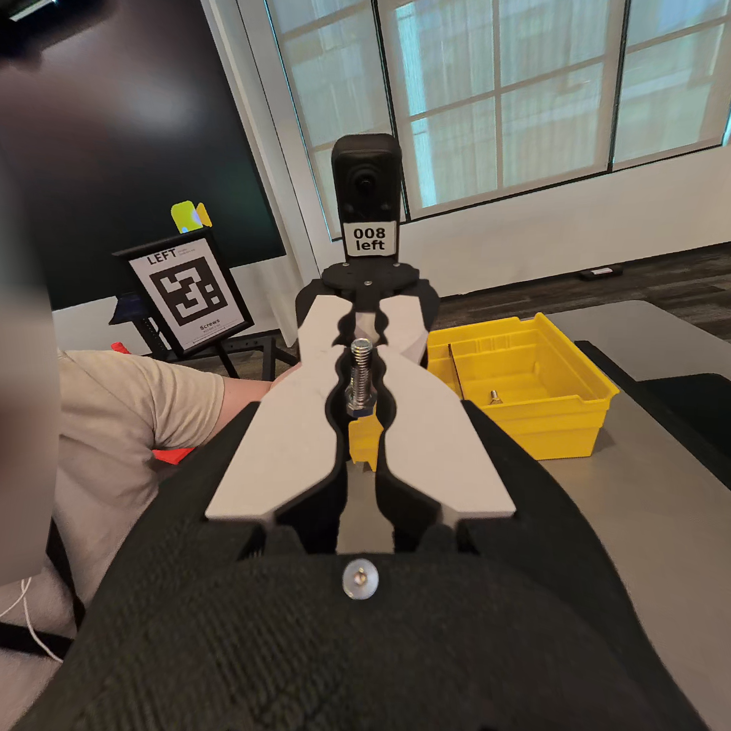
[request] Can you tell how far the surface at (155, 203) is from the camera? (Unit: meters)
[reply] 1.34 m
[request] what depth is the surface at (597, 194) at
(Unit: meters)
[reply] 2.39 m
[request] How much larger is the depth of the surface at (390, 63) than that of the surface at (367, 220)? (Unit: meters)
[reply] 1.96 m
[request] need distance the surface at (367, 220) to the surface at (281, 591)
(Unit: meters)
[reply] 0.22 m
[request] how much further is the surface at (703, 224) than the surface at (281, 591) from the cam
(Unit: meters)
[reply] 2.36 m
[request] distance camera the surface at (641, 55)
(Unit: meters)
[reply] 2.03 m
